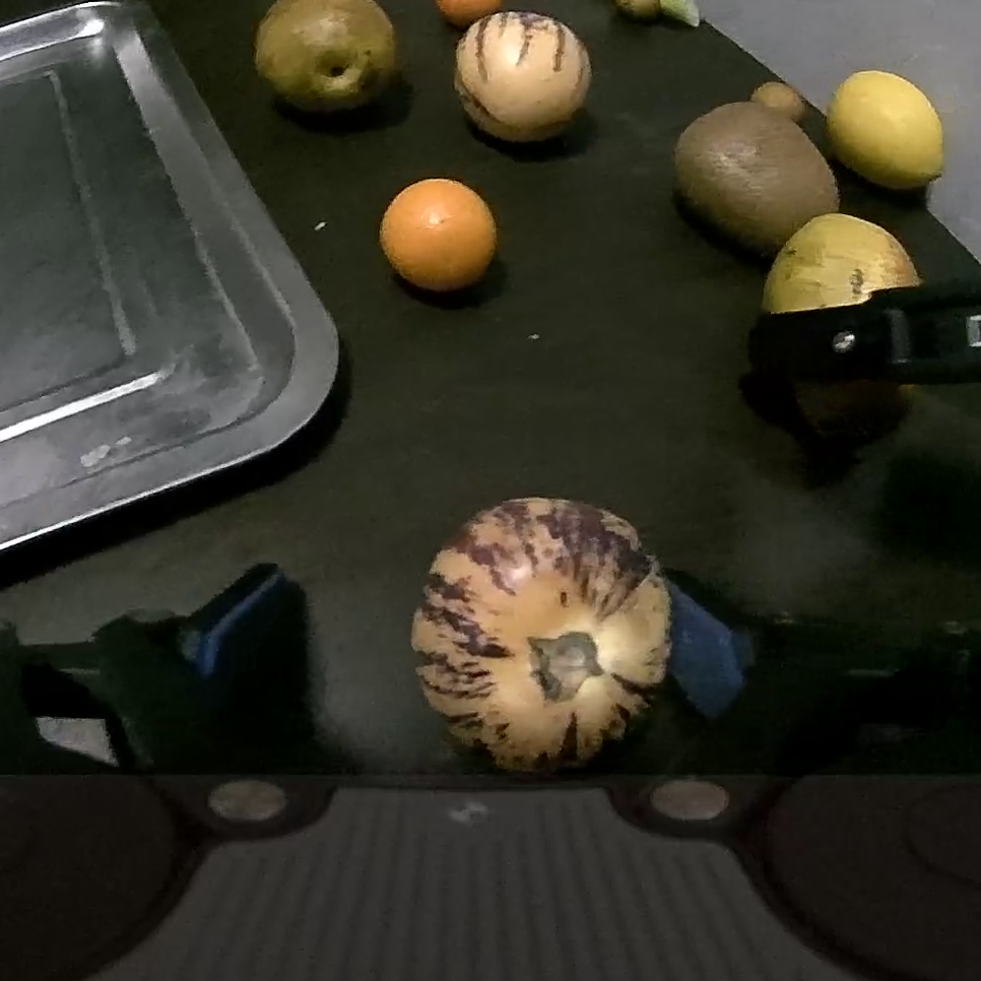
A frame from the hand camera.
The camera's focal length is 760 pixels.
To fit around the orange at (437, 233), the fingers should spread 34 millimetres.
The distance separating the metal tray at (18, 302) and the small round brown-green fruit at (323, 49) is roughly 141 millimetres.
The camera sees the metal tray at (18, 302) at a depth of 214 millimetres.
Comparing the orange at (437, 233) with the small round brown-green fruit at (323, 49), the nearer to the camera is the orange.
